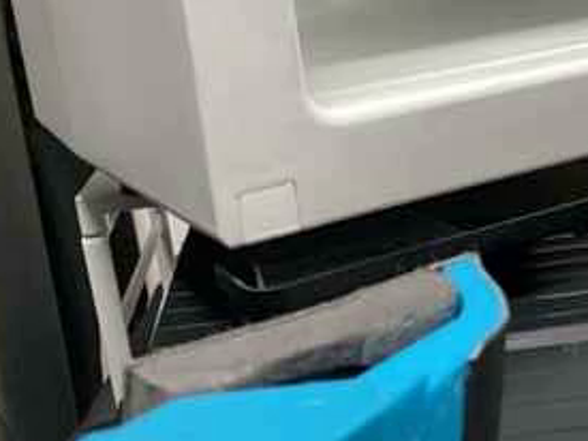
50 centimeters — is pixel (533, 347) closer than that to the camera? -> Yes
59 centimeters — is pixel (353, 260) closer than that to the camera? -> Yes
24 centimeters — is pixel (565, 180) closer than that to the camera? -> No
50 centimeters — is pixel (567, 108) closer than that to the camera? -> Yes
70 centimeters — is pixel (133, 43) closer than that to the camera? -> Yes
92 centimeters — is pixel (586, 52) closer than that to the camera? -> Yes
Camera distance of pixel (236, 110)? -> 30.9 centimeters
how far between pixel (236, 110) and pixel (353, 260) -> 7.1 centimeters
